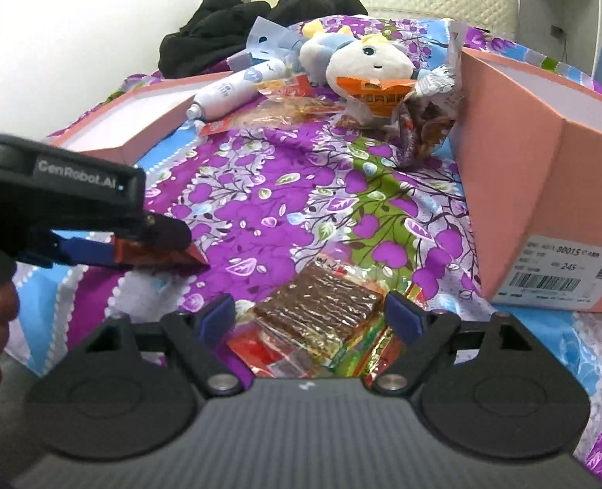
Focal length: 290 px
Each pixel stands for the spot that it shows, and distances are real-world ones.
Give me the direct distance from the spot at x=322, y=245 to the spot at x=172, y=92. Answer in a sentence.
Going straight from the spot at x=322, y=245 to the spot at x=172, y=92 covers 24.5 inches.
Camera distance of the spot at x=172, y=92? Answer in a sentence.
From the viewpoint of this photo, the spot at x=172, y=92 is 22.7 inches away.
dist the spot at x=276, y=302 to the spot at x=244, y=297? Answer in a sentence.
The vector from the spot at x=276, y=302 to the spot at x=244, y=297 has a length of 1.7 inches.
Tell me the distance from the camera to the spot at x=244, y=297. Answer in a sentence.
Measured from the camera, the spot at x=244, y=297 is 6.7 inches away.
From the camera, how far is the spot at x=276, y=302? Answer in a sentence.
Measured from the camera, the spot at x=276, y=302 is 5.3 inches away.
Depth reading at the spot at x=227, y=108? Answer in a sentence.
From where the picture was taken, the spot at x=227, y=108 is about 16.0 inches away.
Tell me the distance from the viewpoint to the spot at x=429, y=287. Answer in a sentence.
Along the camera's viewing axis, the spot at x=429, y=287 is 6.3 inches out.
